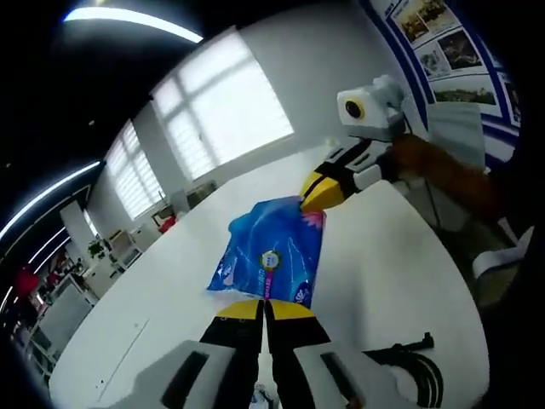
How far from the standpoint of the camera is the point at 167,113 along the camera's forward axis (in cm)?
214.5

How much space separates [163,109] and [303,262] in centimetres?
312.3

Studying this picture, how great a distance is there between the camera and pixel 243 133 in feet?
6.802

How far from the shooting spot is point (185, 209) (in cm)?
209.4

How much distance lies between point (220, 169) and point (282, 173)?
63.58 inches

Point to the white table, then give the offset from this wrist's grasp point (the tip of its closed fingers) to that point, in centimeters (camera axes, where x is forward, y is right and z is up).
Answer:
(387, 256), offset (9.3, 17.4, -0.8)

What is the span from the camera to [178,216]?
2199 mm

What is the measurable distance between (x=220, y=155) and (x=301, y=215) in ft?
7.762

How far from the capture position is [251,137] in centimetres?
207.2

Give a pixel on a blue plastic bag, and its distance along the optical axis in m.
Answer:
(271, 254), 0.154 m

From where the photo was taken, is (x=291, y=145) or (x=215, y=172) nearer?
(x=291, y=145)

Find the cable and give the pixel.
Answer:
(407, 362)

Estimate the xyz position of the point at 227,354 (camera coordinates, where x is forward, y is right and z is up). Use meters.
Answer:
(0.050, -0.015, -0.050)

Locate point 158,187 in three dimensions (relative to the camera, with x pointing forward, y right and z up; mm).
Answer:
(2910, -2069, 521)

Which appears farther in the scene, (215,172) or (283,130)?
(215,172)

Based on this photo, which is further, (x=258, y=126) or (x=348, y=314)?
(x=258, y=126)

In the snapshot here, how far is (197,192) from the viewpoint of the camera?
6.792 ft

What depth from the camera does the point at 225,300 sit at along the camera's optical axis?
0.284m

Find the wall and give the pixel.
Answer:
[443, 43]

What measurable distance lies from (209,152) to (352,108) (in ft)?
8.055

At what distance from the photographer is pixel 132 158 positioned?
2.760 m
